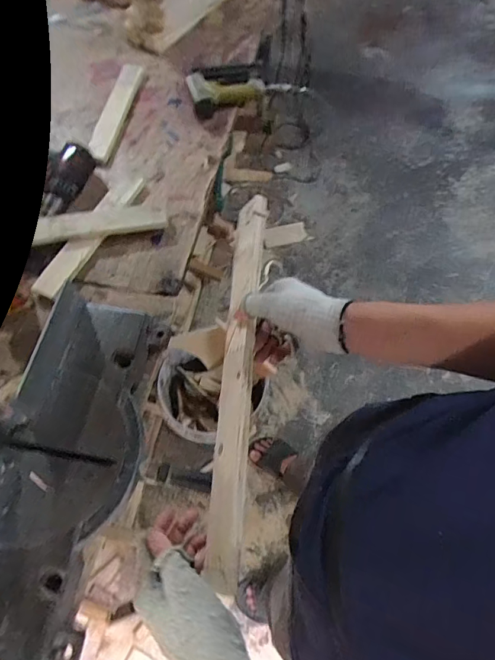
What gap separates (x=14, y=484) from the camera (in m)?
0.51

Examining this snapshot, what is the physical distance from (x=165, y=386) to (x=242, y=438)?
740 mm

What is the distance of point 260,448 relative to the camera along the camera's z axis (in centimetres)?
128.5

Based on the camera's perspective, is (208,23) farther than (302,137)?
No

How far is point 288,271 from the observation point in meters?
1.55

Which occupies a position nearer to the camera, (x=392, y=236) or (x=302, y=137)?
(x=392, y=236)

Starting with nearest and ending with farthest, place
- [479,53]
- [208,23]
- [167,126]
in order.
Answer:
1. [167,126]
2. [208,23]
3. [479,53]

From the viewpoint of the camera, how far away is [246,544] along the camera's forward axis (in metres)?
1.19

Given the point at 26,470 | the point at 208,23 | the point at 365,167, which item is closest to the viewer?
the point at 26,470

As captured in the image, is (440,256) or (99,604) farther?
(440,256)

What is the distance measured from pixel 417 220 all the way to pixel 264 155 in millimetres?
714

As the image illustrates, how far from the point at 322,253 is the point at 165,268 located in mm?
1012

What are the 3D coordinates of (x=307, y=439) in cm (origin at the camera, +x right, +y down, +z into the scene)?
(18.8, 34.4, 131.4)

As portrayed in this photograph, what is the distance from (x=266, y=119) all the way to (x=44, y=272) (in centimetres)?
136.8

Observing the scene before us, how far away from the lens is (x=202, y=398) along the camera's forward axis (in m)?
1.16

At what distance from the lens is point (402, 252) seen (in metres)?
1.61

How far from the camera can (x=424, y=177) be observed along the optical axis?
1.74 m

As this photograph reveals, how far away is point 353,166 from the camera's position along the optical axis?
175.3 centimetres

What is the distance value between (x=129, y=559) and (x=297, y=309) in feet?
2.89

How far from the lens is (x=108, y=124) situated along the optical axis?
0.86 m

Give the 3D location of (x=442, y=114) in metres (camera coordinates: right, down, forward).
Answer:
(0.848, -0.938, 1.826)

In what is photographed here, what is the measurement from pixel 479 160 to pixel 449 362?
1705 millimetres

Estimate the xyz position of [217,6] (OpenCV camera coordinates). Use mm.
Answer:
(-77, -811, 1052)
